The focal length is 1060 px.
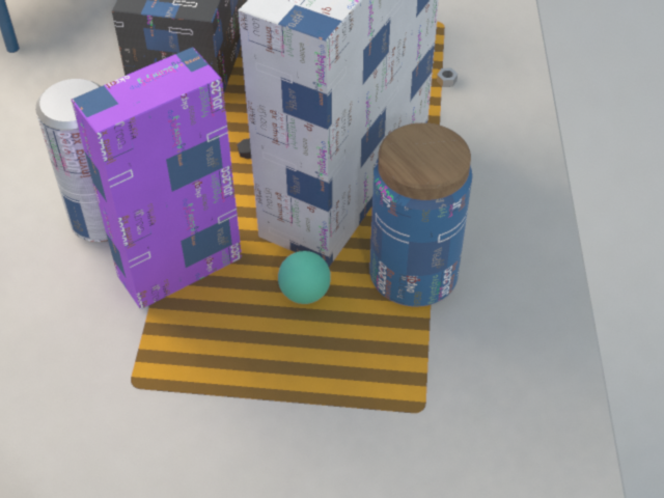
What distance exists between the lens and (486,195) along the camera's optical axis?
878 mm

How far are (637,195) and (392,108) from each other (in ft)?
4.410

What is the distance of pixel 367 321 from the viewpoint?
0.797 meters

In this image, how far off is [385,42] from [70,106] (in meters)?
0.230

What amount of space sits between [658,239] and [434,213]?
1.374m

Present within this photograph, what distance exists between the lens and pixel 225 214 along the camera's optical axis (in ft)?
2.580

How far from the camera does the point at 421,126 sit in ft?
2.413

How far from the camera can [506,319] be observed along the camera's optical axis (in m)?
0.799

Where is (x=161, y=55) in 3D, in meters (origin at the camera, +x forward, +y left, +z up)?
(0.921, 0.149, 0.169)

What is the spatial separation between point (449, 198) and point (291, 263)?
5.40 inches

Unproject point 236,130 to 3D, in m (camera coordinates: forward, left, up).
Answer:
(0.927, 0.084, 0.104)

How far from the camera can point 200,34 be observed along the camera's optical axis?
89.5cm

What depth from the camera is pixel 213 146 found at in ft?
2.392

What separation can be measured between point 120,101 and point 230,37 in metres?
0.296

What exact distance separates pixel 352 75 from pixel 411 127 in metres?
0.056

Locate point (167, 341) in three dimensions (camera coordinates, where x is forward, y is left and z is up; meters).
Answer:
(0.785, 0.123, -0.069)

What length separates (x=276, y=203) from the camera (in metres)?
0.804

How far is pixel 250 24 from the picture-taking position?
678 millimetres
